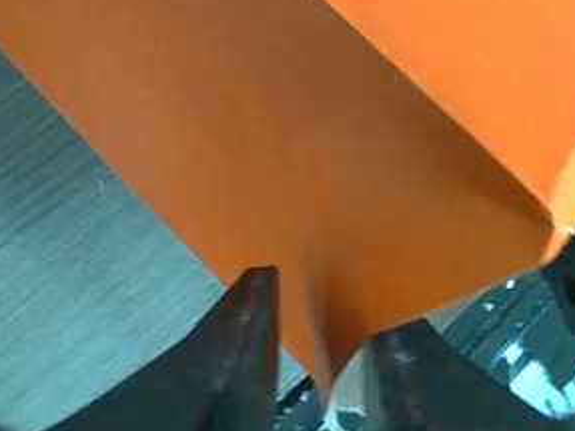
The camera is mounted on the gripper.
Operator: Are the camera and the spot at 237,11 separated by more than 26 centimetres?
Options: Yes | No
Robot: No
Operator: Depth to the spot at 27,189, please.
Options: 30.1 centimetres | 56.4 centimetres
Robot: 30.1 centimetres
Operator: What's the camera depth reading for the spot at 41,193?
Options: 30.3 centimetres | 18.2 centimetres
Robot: 30.3 centimetres
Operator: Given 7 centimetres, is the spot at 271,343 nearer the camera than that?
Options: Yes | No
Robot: No
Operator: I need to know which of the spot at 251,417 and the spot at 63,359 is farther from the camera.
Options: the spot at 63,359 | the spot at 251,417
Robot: the spot at 63,359
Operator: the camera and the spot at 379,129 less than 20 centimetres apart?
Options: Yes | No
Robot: Yes
